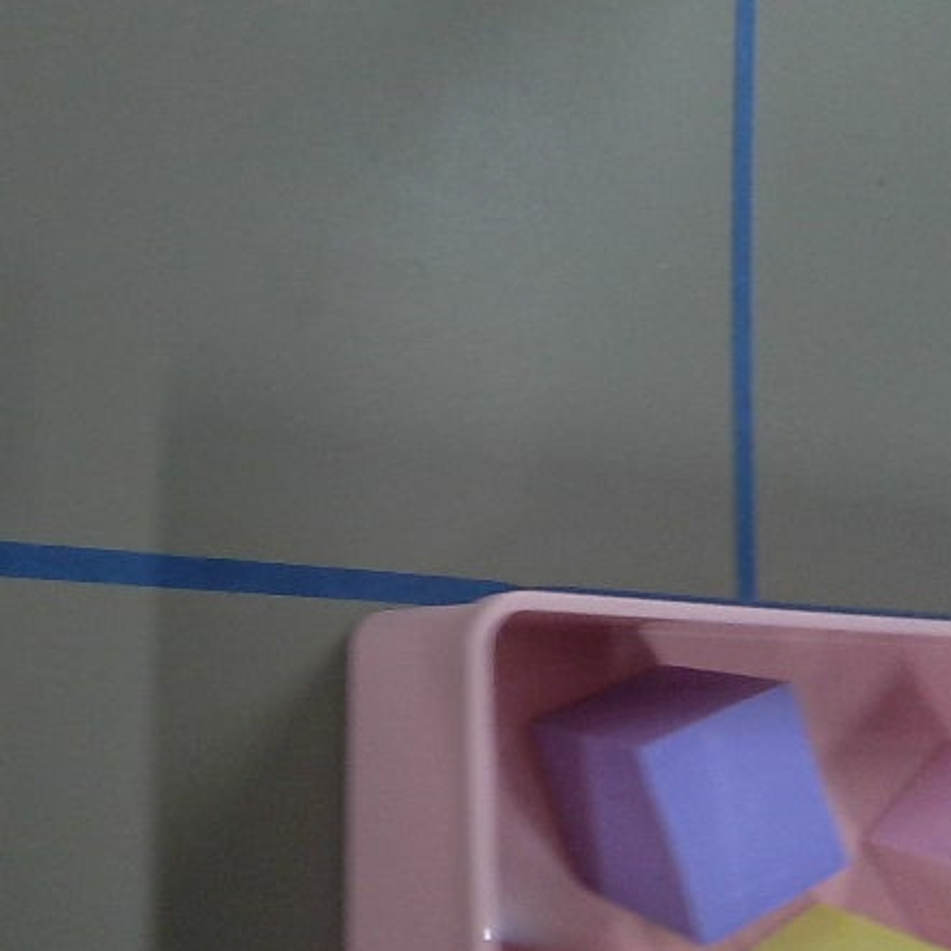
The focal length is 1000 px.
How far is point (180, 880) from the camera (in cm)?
29.4
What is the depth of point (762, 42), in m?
0.396
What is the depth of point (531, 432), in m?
0.347
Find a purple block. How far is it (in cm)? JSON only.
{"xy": [684, 777], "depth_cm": 29.1}
